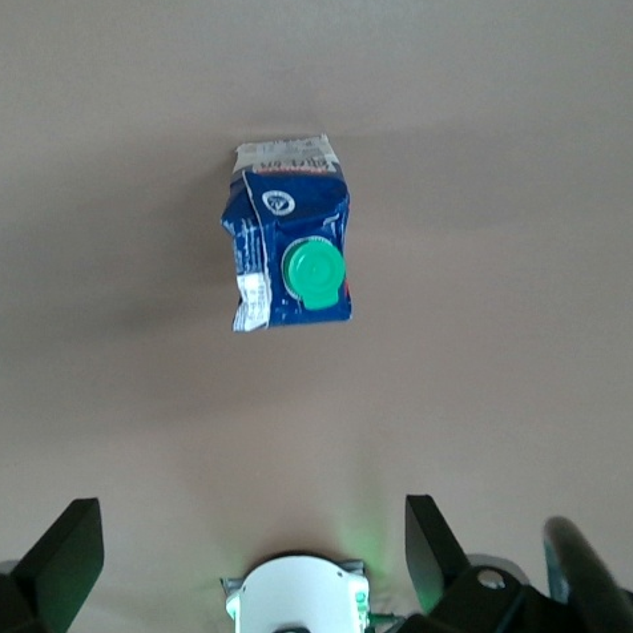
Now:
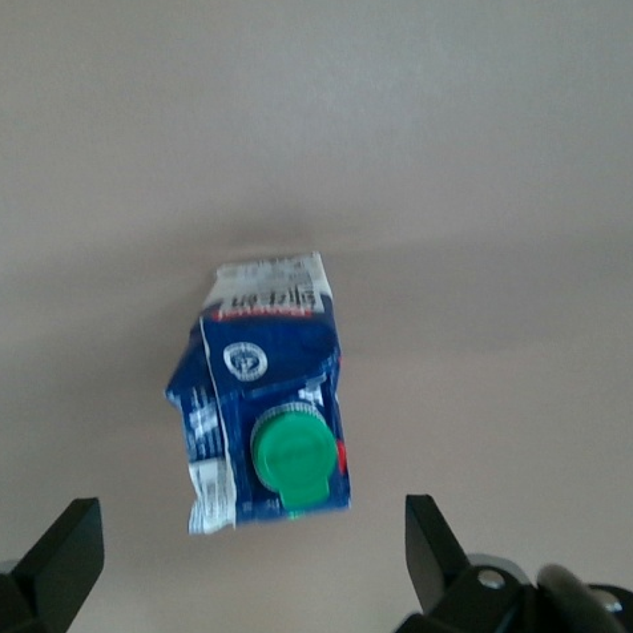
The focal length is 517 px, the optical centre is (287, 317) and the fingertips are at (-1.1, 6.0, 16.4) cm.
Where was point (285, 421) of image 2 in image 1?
[308, 246]
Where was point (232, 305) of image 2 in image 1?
[261, 166]
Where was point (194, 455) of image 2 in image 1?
[241, 268]
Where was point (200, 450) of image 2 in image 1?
[245, 264]
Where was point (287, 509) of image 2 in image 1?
[308, 312]
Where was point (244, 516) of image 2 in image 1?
[275, 317]
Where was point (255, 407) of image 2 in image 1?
[286, 236]
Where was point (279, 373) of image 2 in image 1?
[304, 211]
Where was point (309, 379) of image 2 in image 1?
[326, 217]
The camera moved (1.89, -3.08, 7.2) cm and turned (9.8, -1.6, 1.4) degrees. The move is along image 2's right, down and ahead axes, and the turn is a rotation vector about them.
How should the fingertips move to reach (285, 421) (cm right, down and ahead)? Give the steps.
Match in image 1: (308, 246)
Lens distortion: small
Corrected for the turn = (308, 246) rotated by (-9.8, 1.6, -1.4) degrees = (322, 334)
Shift in y = 334 - 421 = -87 px
Pixels from centre = 334 - 317 = 17 px
Depth = (focal length × move down - pixels from centre × move ahead) / shift = (517 × (-3.08) - 17 × 7.2) / (-87) = (-1592.36 - 122.4) / (-87) = -1714.76 / (-87) = 19.7 cm
Right of the camera = (x - centre x) × depth / focal length = (285 - 287) × 19.7 / 517 = -0.1 cm
Down from the camera = (y - centre y) × depth / focal length = (421 - 317) × 19.7 / 517 = 4.0 cm
From the fingertips = (right, down, depth) - fingertips = (-0.1, 4.0, 19.7) - (-1.1, 6.0, 16.4) = (1.0, -2.0, 3.3) cm
Between the fingers? no
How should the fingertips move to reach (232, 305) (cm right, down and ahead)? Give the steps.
Match in image 1: (261, 166)
Lens distortion: small
Corrected for the turn = (261, 166) rotated by (-9.8, 1.6, -1.4) degrees = (274, 259)
Shift in y = 259 - 305 = -46 px
Pixels from centre = 259 - 317 = -58 px
Depth = (focal length × move down - pixels from centre × move ahead) / shift = (517 × (-3.08) - (-58) × 7.2) / (-46) = (-1592.36 - (-417.6)) / (-46) = -1174.76 / (-46) = 25.5 cm
Right of the camera = (x - centre x) × depth / focal length = (232 - 287) × 25.5 / 517 = -2.7 cm
Down from the camera = (y - centre y) × depth / focal length = (305 - 317) × 25.5 / 517 = -0.6 cm
From the fingertips = (right, down, depth) - fingertips = (-2.7, -0.6, 25.5) - (-1.1, 6.0, 16.4) = (-1.6, -6.6, 9.1) cm
Between the fingers? no
